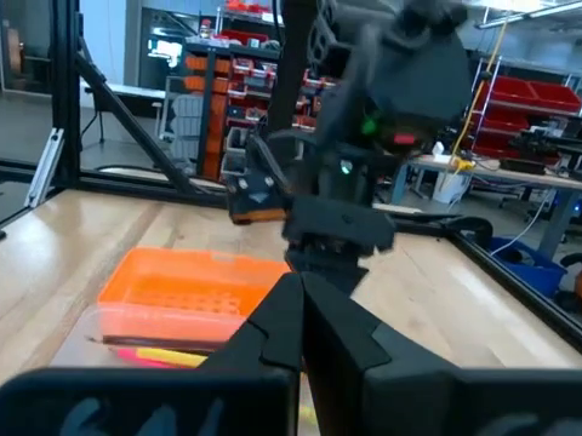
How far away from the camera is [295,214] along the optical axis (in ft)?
0.721

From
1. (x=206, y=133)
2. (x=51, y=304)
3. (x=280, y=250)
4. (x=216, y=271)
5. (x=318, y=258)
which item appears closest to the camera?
(x=318, y=258)

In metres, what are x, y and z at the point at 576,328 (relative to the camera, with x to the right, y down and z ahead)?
(0.332, 0.130, 0.479)

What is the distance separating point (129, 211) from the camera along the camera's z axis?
0.625 metres

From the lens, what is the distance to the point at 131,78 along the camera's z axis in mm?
4198

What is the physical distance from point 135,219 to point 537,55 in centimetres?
502.8

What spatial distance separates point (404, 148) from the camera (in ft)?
0.858

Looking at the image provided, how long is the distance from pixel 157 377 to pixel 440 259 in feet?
2.204

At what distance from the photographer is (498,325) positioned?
48.8 cm

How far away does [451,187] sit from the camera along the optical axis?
11.755 ft

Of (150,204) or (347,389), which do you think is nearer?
(347,389)

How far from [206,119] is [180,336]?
2.433m

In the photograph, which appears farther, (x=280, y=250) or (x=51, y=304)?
(x=280, y=250)

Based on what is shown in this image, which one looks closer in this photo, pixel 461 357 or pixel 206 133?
pixel 461 357

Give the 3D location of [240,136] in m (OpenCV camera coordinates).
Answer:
(-0.335, -0.538, 2.555)

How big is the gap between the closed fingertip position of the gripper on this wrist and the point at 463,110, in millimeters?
185

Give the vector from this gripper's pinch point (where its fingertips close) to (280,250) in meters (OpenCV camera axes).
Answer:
(-0.018, 0.029, 0.475)

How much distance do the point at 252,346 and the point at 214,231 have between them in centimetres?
55.4

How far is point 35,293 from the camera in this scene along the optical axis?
1.249 ft

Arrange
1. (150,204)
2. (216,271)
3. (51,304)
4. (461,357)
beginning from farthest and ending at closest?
(150,204)
(216,271)
(461,357)
(51,304)

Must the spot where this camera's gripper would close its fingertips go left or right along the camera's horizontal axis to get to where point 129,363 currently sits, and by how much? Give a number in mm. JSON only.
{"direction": "left", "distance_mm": 134}

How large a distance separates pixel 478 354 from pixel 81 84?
69.9cm

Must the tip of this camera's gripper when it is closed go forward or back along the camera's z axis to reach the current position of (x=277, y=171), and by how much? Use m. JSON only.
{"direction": "forward", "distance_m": 0.177}

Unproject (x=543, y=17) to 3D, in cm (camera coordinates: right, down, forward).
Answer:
(264.0, -210.6, 429.0)

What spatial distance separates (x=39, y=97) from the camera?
417.9 centimetres

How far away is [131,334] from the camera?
0.325m

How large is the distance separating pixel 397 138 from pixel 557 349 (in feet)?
1.206
